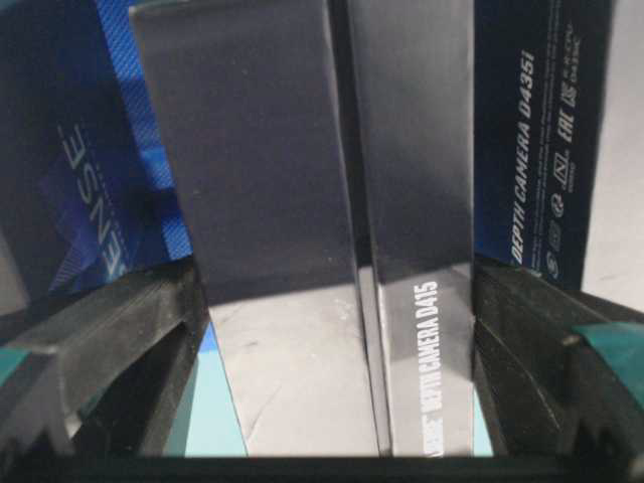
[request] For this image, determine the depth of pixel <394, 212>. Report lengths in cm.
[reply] about 12.1 cm
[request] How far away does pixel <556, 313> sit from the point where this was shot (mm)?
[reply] about 107 mm
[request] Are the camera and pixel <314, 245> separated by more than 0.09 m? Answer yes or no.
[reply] yes
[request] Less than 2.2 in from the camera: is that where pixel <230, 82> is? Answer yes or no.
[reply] no
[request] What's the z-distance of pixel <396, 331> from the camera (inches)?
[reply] about 5.4 in
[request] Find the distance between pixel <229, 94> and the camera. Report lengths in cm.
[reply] about 10.5 cm
